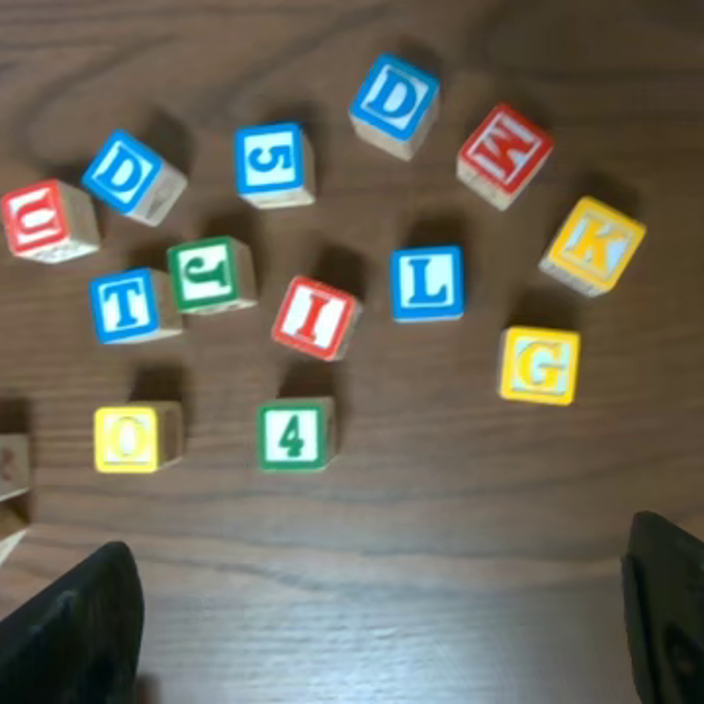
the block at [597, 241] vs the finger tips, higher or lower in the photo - Higher.
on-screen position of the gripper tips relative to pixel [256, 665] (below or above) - Above.
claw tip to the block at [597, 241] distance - 8.3 inches.
